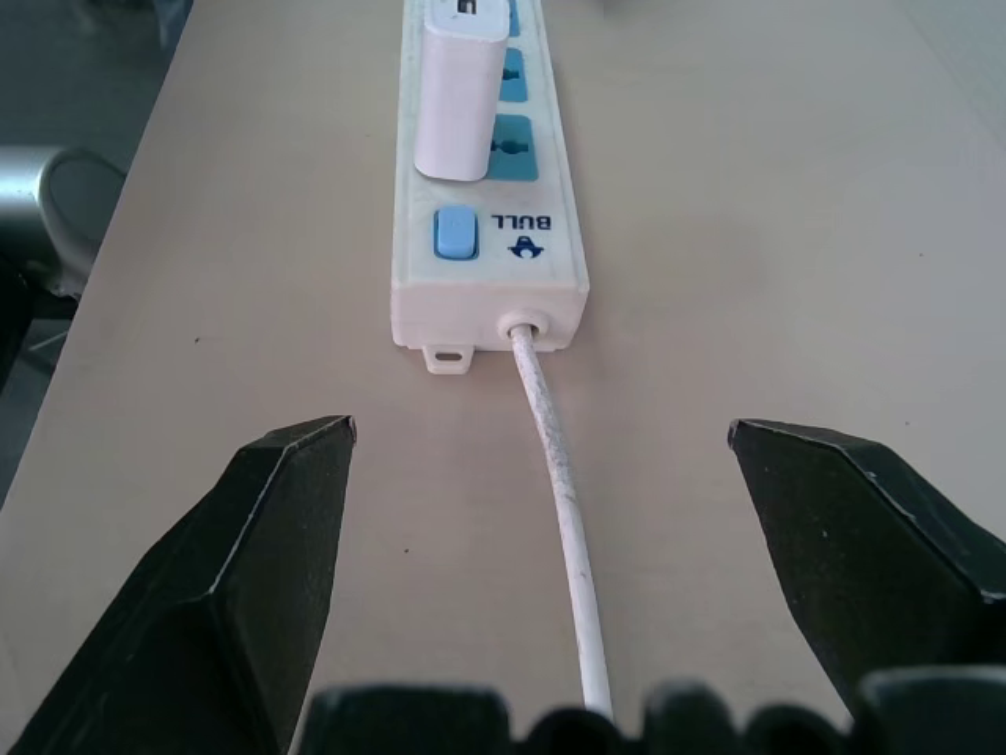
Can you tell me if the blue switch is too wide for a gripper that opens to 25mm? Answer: No.
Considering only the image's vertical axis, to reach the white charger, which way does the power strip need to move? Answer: Up.
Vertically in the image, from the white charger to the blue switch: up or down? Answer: Down.
